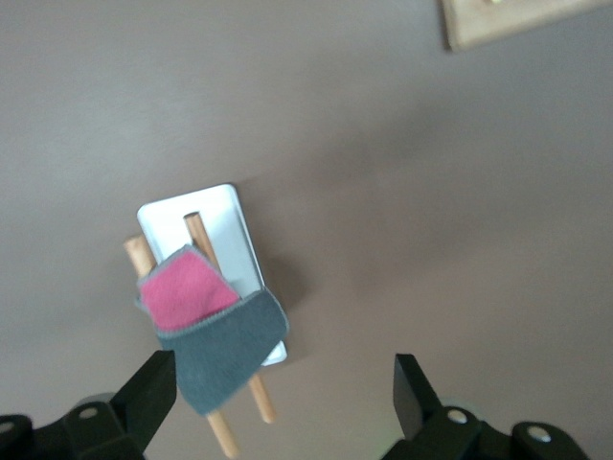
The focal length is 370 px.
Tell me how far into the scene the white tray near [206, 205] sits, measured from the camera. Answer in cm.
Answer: 40.1
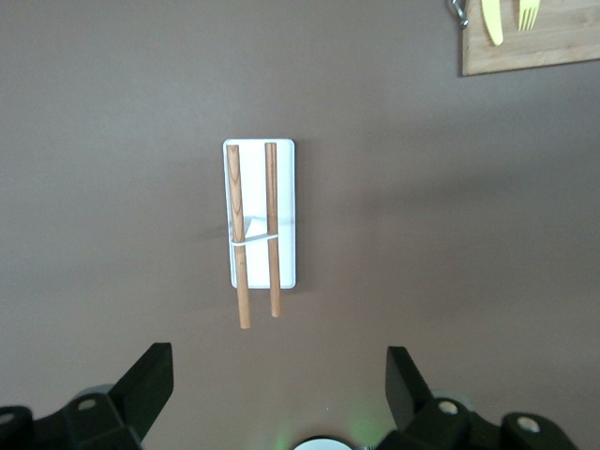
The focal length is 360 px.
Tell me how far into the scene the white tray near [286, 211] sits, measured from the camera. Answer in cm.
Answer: 56.5
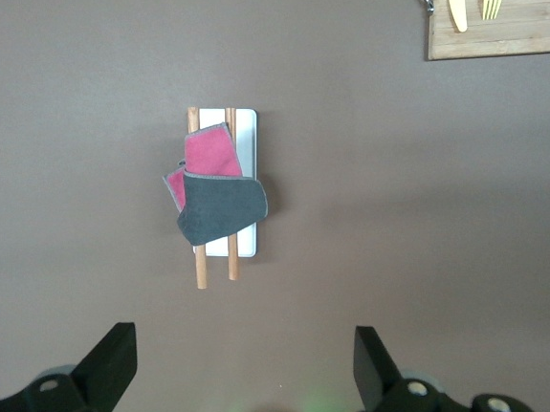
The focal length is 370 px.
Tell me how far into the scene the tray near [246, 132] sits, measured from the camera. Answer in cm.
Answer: 57.6
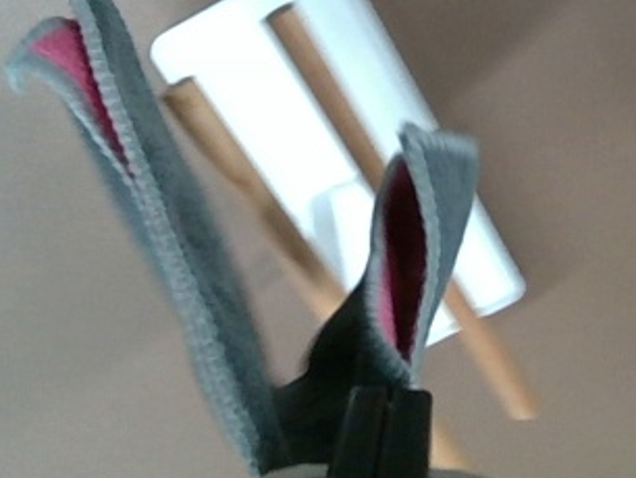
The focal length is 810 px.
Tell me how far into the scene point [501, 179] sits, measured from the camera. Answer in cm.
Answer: 45.6
